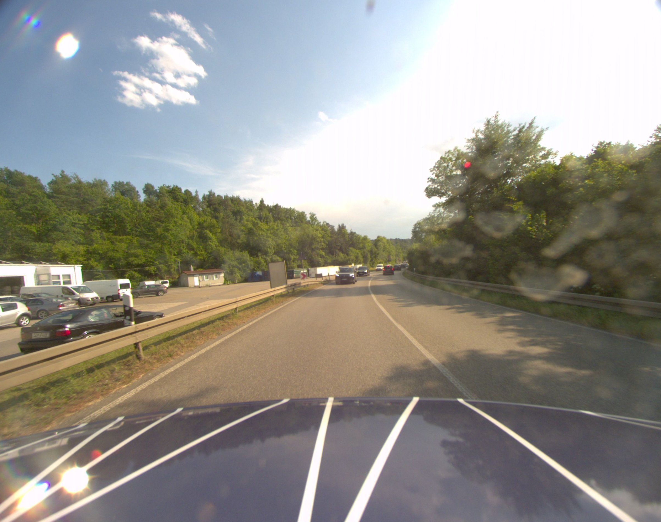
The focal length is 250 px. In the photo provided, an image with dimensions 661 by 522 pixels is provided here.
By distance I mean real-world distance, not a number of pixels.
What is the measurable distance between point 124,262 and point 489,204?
65.6 m

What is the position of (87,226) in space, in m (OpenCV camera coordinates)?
(-53.09, -7.47, 55.46)

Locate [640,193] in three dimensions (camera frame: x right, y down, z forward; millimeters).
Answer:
(12546, -2698, 10294)

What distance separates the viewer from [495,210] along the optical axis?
17.8m

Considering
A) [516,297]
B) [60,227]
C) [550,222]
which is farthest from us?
[60,227]

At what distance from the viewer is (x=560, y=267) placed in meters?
9.89

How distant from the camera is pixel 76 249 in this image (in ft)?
158

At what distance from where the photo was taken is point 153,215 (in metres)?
71.2

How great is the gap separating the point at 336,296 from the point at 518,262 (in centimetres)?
884

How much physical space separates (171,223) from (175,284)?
14.7 m

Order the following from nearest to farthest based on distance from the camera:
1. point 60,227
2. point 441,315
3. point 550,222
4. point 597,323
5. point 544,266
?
point 597,323, point 441,315, point 544,266, point 550,222, point 60,227

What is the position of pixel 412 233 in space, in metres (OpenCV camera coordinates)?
(25.10, -8.32, 77.44)

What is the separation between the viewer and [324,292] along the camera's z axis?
17333 millimetres

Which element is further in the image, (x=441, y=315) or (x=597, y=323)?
(x=441, y=315)

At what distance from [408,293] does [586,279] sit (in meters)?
7.67

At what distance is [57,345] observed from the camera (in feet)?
23.2

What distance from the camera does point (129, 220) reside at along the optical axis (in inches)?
2529

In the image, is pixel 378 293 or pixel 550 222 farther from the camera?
pixel 378 293

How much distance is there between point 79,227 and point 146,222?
40.5 ft

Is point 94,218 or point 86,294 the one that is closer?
point 86,294

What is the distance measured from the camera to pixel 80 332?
295 inches

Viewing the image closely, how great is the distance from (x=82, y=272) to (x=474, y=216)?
137ft

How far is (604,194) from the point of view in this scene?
10404 millimetres
